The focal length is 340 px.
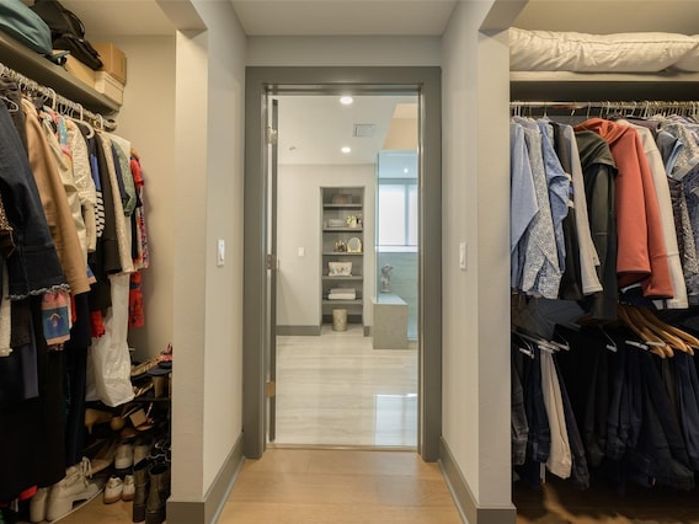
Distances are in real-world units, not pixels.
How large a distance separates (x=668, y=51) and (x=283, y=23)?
1832 millimetres

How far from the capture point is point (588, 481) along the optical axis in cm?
160

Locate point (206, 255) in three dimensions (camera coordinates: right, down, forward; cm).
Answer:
(-60, -3, 139)

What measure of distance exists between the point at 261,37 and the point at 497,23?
1.27 m

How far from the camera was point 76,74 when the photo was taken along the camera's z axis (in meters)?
1.62

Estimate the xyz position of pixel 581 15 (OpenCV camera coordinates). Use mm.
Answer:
(1205, -1284, 1787)

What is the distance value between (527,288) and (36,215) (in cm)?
175

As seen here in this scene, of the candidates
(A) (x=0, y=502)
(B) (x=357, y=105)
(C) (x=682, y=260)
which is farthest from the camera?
(B) (x=357, y=105)

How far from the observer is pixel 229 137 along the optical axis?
166 cm

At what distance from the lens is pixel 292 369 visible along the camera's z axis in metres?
3.43

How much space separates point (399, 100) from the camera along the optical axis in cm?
278

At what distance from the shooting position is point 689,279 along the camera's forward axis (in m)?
1.38

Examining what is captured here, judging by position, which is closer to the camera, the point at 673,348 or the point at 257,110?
the point at 673,348

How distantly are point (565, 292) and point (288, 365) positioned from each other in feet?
9.31

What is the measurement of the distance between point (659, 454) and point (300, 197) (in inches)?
175

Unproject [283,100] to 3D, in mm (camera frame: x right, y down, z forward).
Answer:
(-566, -1384, 2876)

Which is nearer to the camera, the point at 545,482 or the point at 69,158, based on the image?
the point at 69,158

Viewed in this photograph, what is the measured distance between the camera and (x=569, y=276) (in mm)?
1325

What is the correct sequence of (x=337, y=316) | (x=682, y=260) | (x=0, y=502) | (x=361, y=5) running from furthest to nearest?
(x=337, y=316)
(x=361, y=5)
(x=682, y=260)
(x=0, y=502)

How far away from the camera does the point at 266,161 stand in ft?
6.49

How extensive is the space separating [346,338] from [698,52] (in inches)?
161

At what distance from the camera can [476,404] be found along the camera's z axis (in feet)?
4.59

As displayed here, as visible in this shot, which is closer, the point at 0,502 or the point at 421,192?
the point at 0,502
